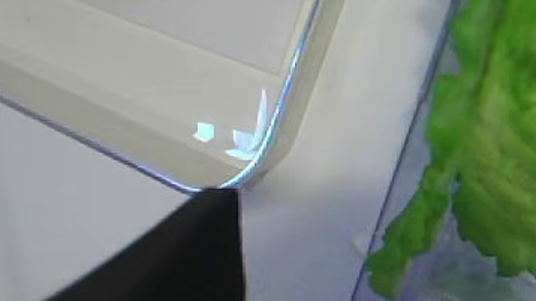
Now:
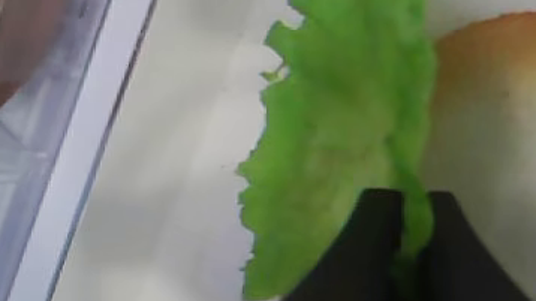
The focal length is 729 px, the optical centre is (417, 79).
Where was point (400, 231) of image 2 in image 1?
on the gripper
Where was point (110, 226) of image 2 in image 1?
out of view
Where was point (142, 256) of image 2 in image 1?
out of view
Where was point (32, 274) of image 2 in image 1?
out of view
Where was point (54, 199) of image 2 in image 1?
out of view
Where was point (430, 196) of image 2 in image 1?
on the gripper
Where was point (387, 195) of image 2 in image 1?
on the gripper
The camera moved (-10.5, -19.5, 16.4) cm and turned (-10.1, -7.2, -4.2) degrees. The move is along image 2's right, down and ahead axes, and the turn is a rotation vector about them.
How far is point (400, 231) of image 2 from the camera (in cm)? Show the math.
In image 1: it moves with the camera, so can't triangulate
Depth ≈ 10.6 cm
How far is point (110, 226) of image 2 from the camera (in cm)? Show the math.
In image 1: out of view, so can't triangulate
Depth ≈ 20.8 cm
